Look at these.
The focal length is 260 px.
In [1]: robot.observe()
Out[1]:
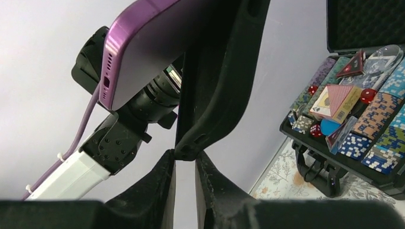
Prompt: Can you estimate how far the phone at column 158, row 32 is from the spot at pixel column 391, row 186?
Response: 35.7 centimetres

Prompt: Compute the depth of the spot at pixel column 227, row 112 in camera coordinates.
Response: 11.3 centimetres

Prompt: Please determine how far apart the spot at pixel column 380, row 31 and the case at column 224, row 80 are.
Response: 51.8 centimetres

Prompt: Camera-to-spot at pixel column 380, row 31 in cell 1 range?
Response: 49.3 centimetres

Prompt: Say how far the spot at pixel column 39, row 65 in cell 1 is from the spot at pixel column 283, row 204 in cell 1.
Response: 77.8 centimetres

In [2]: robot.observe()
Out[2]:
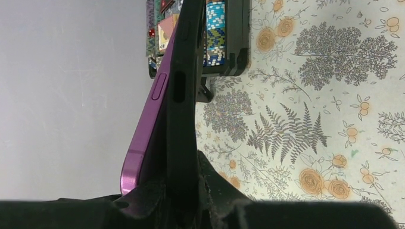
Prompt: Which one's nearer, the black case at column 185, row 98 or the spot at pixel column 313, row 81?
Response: the black case at column 185, row 98

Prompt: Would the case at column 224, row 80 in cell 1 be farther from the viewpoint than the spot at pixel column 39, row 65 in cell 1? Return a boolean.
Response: false

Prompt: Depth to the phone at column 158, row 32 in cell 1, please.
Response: 11.0 centimetres

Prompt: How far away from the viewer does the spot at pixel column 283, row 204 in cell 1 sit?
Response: 3.4 centimetres

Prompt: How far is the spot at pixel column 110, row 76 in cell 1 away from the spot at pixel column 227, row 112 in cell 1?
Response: 5.4 centimetres

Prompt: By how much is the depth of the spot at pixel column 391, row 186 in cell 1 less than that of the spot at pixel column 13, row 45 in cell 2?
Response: 28.7 centimetres

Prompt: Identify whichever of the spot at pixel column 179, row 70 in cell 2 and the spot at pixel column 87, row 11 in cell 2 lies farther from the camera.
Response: the spot at pixel column 87, row 11 in cell 2

